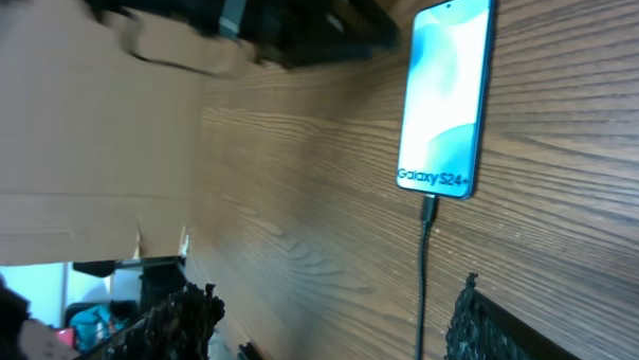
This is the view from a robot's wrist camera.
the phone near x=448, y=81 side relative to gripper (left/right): Right.
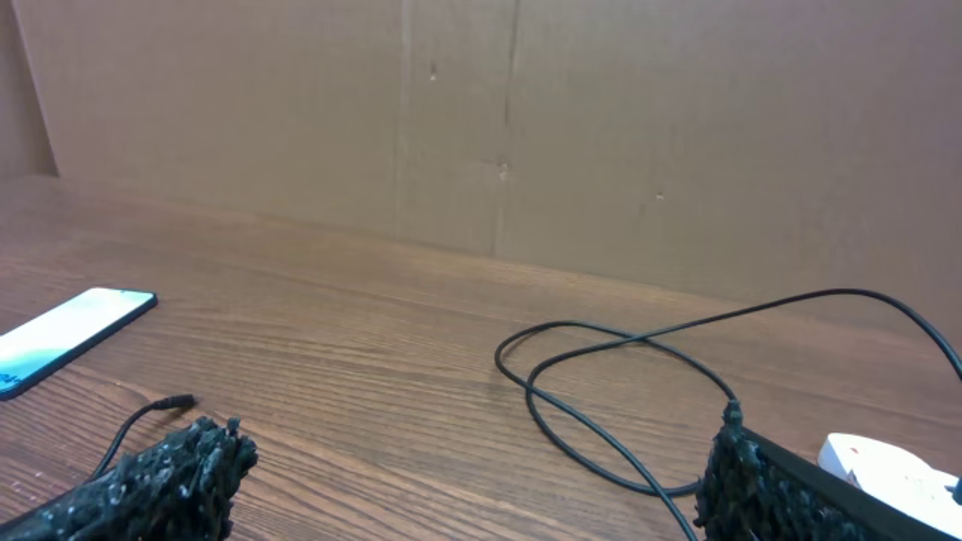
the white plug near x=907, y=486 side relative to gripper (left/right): Right.
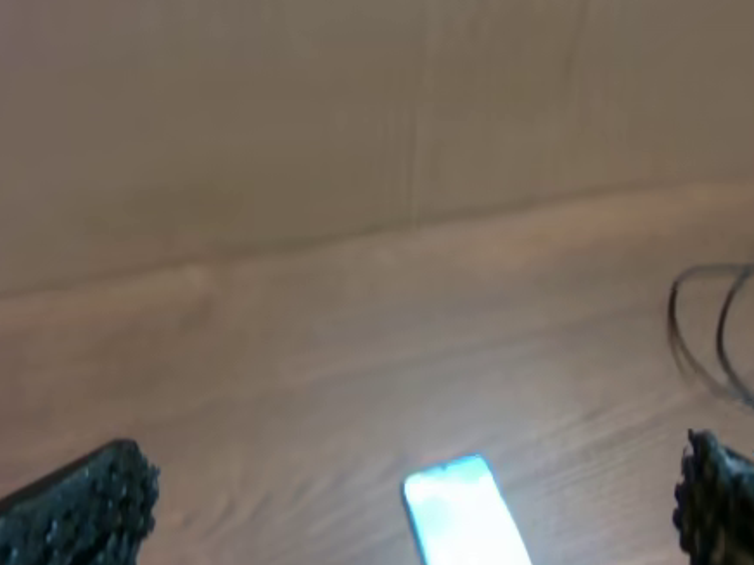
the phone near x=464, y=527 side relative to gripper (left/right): Right.
